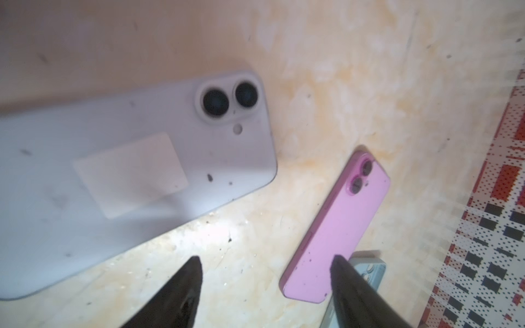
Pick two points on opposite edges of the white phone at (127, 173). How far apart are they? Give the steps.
Actual size ≈ 7.1 cm
Endpoints: (113, 96), (141, 243)
Size in pixels = √((141 − 113)² + (243 − 96)²) = 150 px
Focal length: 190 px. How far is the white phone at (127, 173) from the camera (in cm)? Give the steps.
Depth = focal length × actual size ÷ size in pixels = 190 × 7.1 ÷ 150 = 9.0 cm
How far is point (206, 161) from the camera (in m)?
0.105
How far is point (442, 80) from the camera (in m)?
0.215
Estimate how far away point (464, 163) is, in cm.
30.8
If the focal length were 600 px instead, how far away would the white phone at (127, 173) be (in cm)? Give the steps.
Depth = focal length × actual size ÷ size in pixels = 600 × 7.1 ÷ 150 = 28.4 cm
